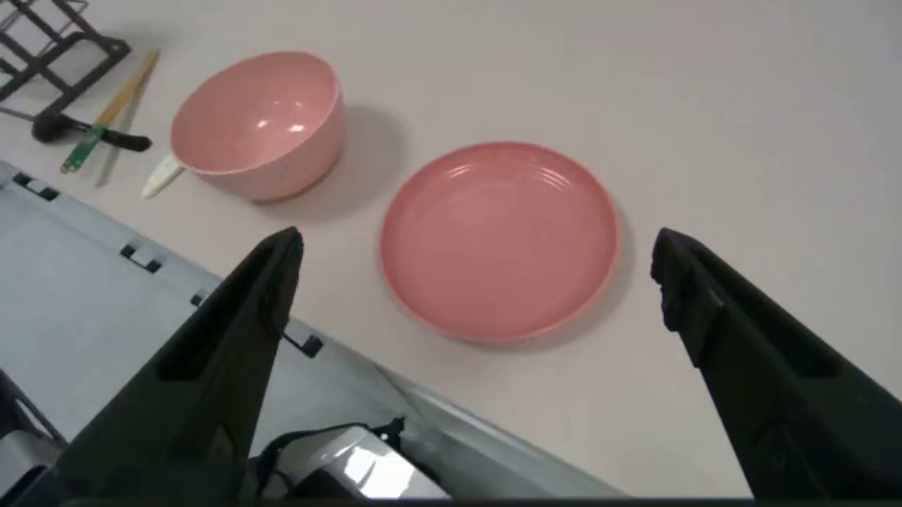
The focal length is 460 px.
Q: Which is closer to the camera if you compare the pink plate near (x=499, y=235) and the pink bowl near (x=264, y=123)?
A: the pink plate
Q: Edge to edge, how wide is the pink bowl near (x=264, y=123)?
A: My estimate is 14.6 cm.
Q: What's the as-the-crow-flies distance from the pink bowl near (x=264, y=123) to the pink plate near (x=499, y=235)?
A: Estimated: 24.8 cm.
